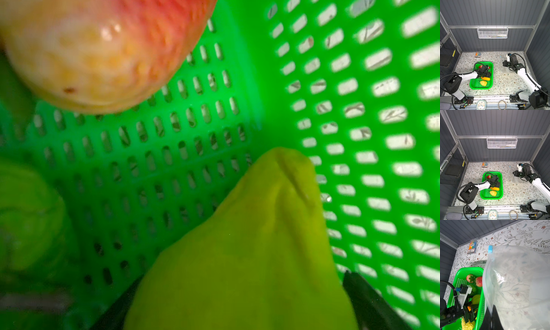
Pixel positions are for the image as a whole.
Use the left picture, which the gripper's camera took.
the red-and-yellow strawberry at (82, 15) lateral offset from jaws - Left 0.035 m
